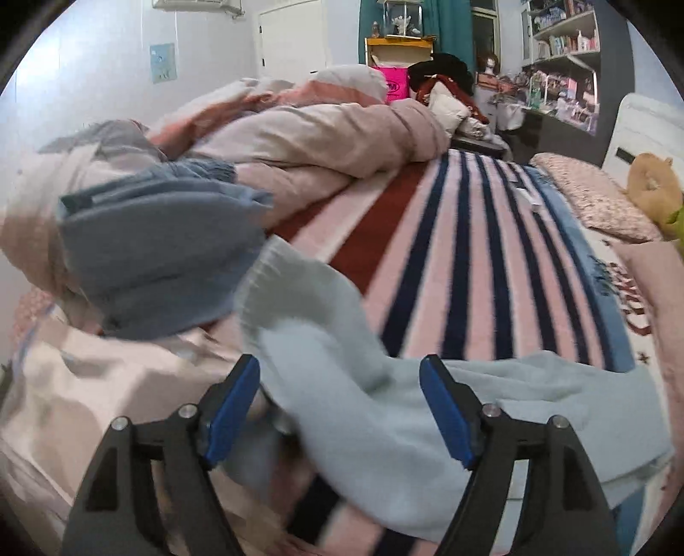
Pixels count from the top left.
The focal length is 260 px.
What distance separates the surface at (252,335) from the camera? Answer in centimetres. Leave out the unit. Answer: 17.1
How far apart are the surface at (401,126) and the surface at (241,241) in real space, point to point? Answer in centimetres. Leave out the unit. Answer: 47.7
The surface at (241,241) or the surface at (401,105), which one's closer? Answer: surface at (241,241)
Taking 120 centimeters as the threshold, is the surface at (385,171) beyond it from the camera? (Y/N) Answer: N
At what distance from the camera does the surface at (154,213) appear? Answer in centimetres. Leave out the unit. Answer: 21.8
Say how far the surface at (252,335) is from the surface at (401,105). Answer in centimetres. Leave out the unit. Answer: 75.1
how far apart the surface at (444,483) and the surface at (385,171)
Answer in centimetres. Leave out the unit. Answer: 71.2
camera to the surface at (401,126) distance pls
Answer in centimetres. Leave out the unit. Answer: 53.7
